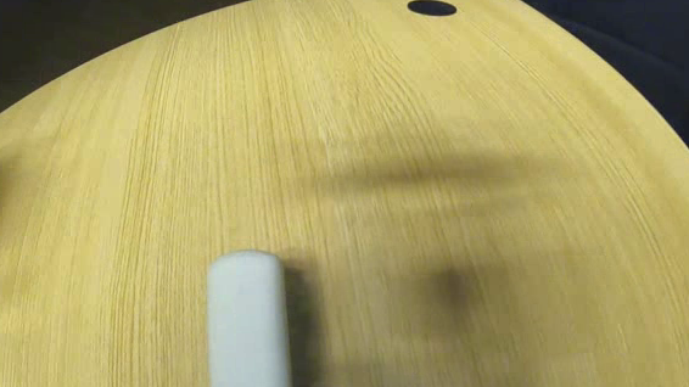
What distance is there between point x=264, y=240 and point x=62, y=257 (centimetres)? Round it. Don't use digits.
nineteen centimetres
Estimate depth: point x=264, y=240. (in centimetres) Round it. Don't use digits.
twenty-six centimetres
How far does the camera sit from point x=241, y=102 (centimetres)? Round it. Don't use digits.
thirty-six centimetres
